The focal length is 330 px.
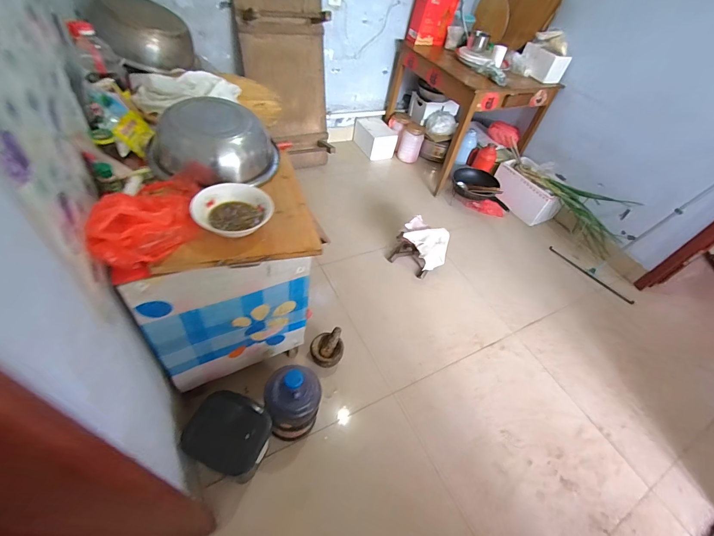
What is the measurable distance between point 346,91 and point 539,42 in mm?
1168

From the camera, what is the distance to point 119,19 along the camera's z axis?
121.1 cm

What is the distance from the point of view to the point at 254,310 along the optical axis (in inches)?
39.40

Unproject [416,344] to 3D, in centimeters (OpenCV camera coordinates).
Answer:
(27.9, 35.9, 153.7)

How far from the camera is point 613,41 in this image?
69.87 inches

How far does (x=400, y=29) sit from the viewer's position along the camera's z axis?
2029 mm

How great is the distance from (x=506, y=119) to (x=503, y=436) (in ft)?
6.509

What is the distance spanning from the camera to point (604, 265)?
197.0 centimetres

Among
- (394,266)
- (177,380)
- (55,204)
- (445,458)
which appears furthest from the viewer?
(394,266)

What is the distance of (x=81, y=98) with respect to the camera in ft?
2.833

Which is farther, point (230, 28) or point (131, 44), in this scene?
point (230, 28)

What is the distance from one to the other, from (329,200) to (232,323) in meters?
1.545

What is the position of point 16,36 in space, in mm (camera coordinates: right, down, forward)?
(-597, -406, 578)

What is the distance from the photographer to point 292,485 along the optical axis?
1.091 metres

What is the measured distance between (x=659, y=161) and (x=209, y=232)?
2.209 meters

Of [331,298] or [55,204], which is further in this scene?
[331,298]

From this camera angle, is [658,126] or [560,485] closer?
[560,485]

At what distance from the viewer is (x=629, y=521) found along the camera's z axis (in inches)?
46.02

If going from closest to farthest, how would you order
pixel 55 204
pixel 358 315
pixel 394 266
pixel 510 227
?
pixel 55 204, pixel 358 315, pixel 394 266, pixel 510 227

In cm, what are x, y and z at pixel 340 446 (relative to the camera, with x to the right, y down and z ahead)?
(-6.0, 65.3, 120.5)

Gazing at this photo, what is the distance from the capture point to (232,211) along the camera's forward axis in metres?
0.828

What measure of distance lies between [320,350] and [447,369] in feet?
1.909

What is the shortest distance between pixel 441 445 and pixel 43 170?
1.389 meters
